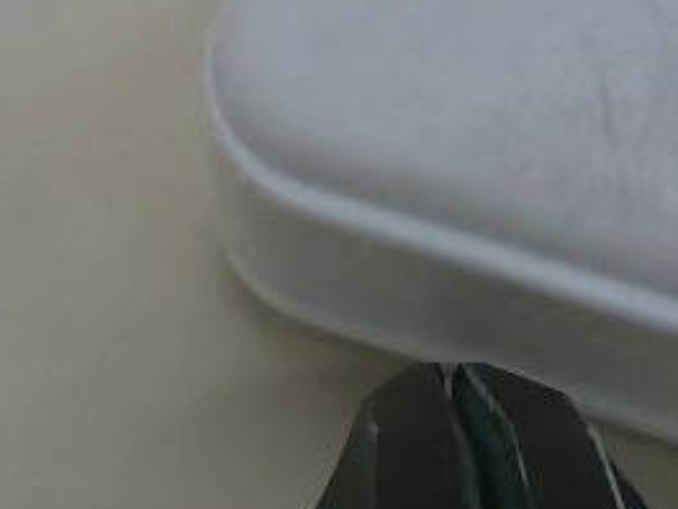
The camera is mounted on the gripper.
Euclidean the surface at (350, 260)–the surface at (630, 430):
35 mm.
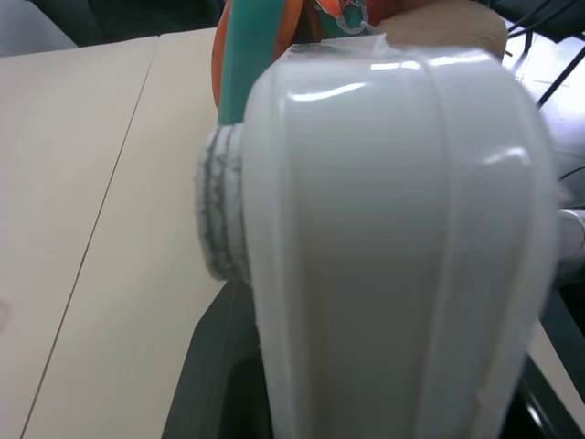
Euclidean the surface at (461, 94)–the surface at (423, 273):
30 mm.
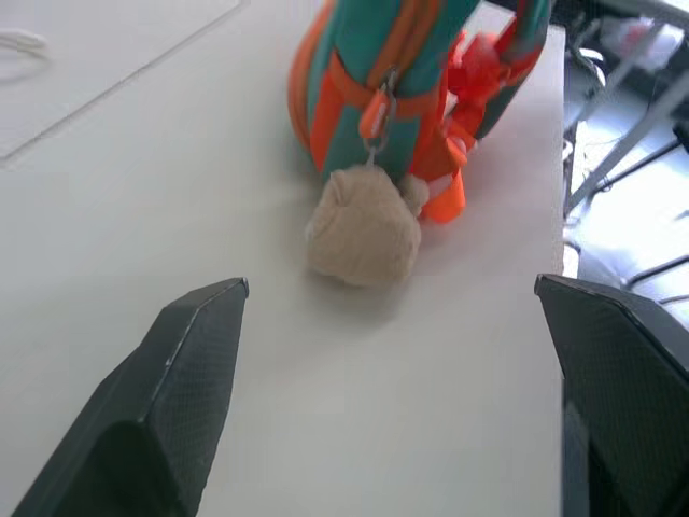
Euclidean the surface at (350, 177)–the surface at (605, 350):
168 mm.
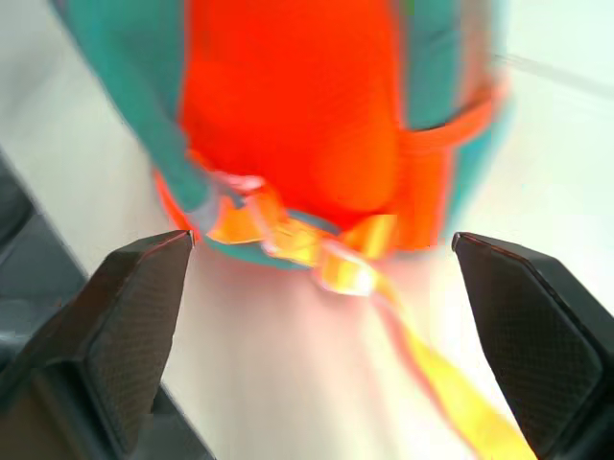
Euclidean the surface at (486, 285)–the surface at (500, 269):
7 mm.
